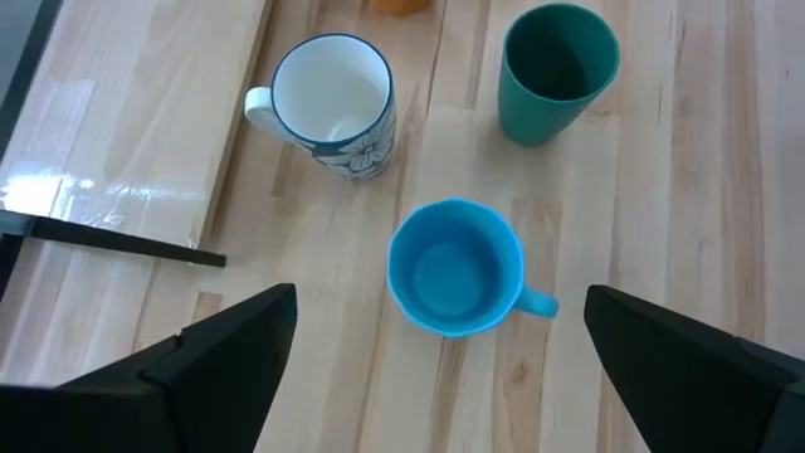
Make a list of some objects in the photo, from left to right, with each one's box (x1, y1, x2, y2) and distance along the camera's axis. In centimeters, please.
- wooden board: [0, 0, 270, 245]; 35.4 cm
- black metal bracket: [0, 210, 226, 268]; 19.1 cm
- white floral mug: [244, 34, 396, 180]; 29.8 cm
- blue mug: [387, 199, 558, 337]; 34.7 cm
- green cup: [498, 4, 620, 146]; 32.5 cm

